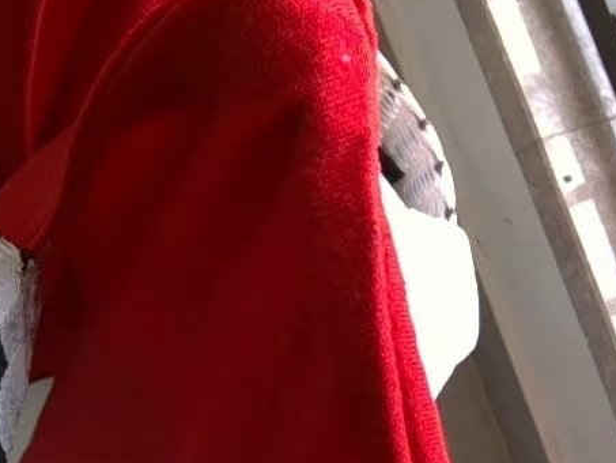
From where the picture was taken, the spot at pixel (499, 86) is about eighty-nine centimetres away.
The spot at pixel (495, 179) is at a depth of ninety-four centimetres.
The depth of the spot at pixel (550, 245) is ninety centimetres.
The distance from the camera to the spot at pixel (537, 271) is ninety-two centimetres.
Relative to the camera, the spot at pixel (541, 444) sits at a depth of ninety-seven centimetres.
The depth of the spot at pixel (472, 425) is ninety-eight centimetres.
The camera sees the spot at pixel (600, 285) at a depth of eighty-five centimetres.
